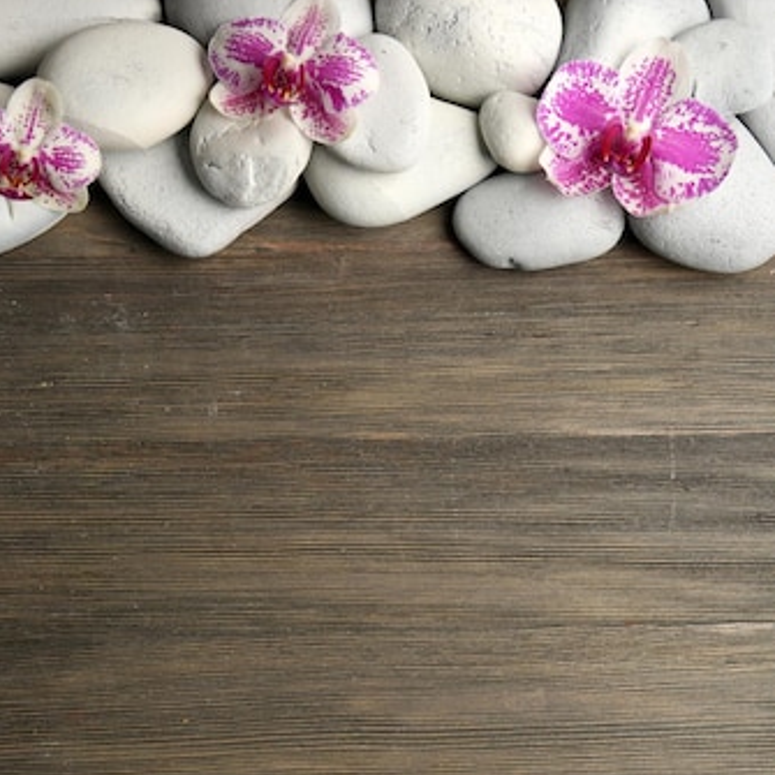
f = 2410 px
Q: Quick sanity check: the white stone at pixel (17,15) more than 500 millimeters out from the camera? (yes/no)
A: yes
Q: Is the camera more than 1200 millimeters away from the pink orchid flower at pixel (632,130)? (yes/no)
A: no
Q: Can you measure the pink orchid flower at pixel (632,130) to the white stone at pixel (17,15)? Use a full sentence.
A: From the pink orchid flower at pixel (632,130) to the white stone at pixel (17,15) it is 236 millimeters.
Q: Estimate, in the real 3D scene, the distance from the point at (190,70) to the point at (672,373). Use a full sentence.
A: Going straight from the point at (190,70) to the point at (672,373) covers 215 millimeters.
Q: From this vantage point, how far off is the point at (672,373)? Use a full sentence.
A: In this image, the depth of the point at (672,373) is roughly 920 millimeters.
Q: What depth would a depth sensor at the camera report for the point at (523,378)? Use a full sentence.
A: The image puts the point at (523,378) at a depth of 917 millimeters.
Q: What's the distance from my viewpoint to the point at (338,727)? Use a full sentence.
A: The distance from the camera to the point at (338,727) is 894 millimeters.
